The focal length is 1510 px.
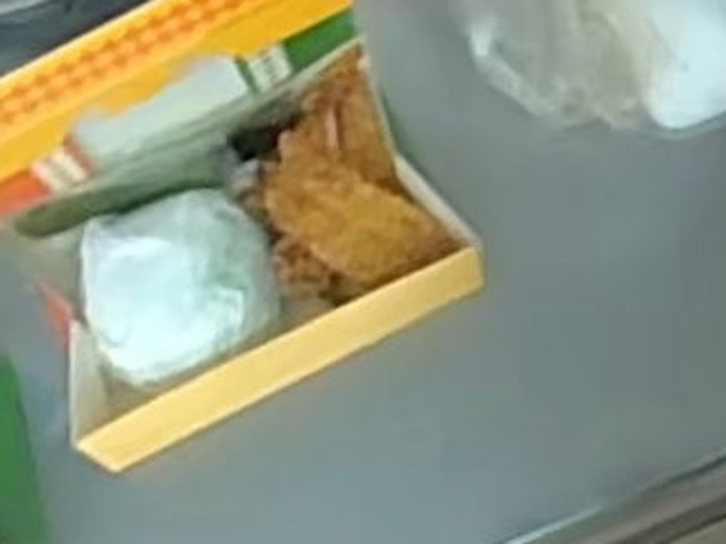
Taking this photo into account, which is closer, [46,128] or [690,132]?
[46,128]

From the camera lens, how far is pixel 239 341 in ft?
2.040

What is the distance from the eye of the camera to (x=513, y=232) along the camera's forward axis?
25.95 inches

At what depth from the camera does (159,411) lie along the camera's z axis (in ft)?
2.017

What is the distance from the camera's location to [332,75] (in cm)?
65.1

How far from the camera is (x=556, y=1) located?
25.65 inches

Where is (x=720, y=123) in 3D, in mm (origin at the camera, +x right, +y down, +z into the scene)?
(160, -67, 664)

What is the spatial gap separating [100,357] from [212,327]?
4.8cm

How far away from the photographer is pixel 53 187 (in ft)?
2.033

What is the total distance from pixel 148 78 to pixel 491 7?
0.541 feet

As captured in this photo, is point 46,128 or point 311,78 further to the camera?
point 311,78

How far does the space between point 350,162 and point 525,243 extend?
0.085 meters

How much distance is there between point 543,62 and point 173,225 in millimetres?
170

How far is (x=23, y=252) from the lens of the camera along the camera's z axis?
0.672 metres

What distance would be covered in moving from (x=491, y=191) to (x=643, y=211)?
70 millimetres

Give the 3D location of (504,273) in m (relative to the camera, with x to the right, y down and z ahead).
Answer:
(0.062, 0.000, 0.658)

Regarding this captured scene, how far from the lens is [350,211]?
2.047 feet

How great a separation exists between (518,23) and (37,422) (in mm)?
267

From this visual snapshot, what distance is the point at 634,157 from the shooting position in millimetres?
667

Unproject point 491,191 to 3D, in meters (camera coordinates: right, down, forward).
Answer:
(0.057, -0.036, 0.660)

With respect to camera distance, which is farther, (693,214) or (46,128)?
(693,214)
